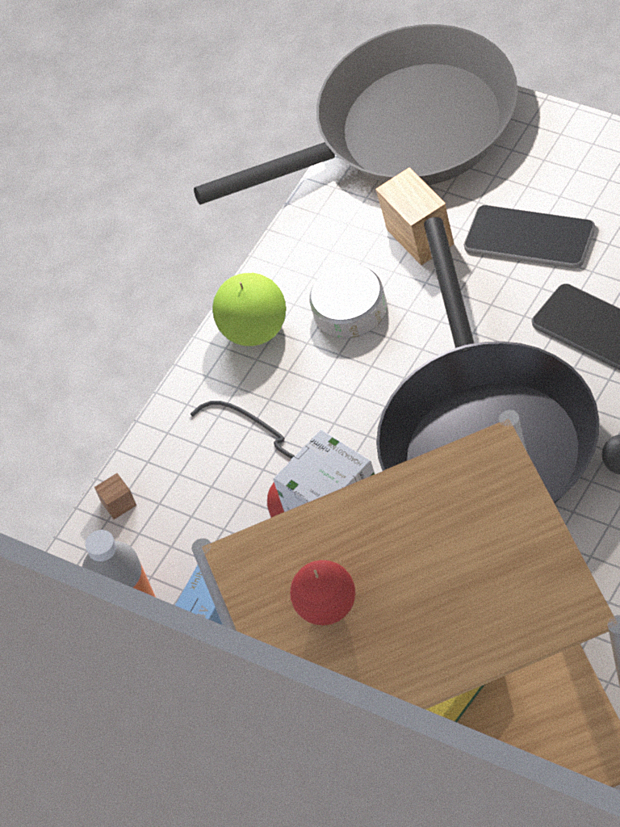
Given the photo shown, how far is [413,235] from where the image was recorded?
3.059m

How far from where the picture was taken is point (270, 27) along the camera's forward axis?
449.5cm

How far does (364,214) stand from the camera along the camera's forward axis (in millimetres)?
3163

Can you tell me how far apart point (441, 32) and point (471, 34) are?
0.040 meters

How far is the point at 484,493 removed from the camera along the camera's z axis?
100.71 inches

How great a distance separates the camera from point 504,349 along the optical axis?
9.716 feet

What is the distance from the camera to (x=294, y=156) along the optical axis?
124.63 inches

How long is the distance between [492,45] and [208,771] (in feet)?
3.665

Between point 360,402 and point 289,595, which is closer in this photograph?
point 289,595

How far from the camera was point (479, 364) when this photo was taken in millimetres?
2973

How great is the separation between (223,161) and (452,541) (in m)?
1.901

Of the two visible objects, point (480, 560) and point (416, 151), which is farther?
point (416, 151)

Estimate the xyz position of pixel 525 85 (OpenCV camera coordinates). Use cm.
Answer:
(34.3, -52.1, 431.3)

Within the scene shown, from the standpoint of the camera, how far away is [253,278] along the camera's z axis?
9.980 feet

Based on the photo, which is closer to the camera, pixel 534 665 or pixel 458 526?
pixel 458 526

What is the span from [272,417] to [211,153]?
1.408 m

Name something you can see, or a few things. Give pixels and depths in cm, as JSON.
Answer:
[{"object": "can", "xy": [348, 301], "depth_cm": 304.7}, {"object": "pan", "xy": [488, 389], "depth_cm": 297.8}]

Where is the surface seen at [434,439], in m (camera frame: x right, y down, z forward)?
(0.136, 0.029, 2.952)
